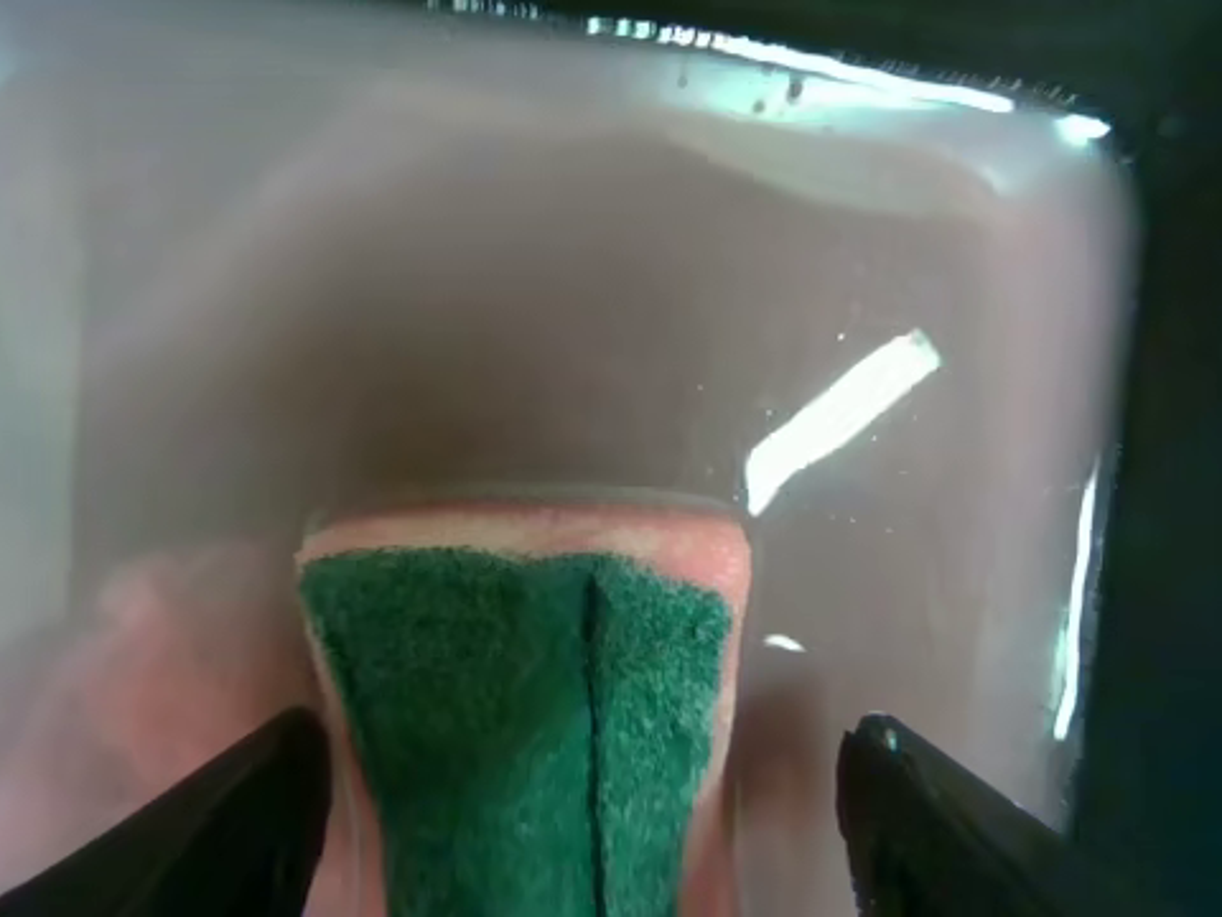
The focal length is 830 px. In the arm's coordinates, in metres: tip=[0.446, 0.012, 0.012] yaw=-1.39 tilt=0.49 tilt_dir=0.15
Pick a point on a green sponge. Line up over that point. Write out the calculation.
Green sponge: at (510, 689)
Spot straight below the gripper: (579, 753)
Offset right in the picture ≈ -0.007 m
Offset up in the picture ≈ 0.011 m
Picture right, in the arm's axes = (cos(yaw), sin(yaw)) = (cos(-1.39), sin(-1.39)) = (0.180, -0.984)
Picture up, in the arm's axes = (-sin(yaw), cos(yaw)) = (0.984, 0.180)
Move = offset right * picture right + offset up * picture up = -0.007 * (0.180, -0.984) + 0.011 * (0.984, 0.180) = (0.010, 0.009) m
New position = tip + move = (0.446, 0.012) + (0.010, 0.009) = (0.456, 0.021) m
Distance to move = sqrt(0.010^2 + 0.009^2) = 0.013 m
Lined up before moving (within 0.02 m)? 0.013 < 0.02, so yes
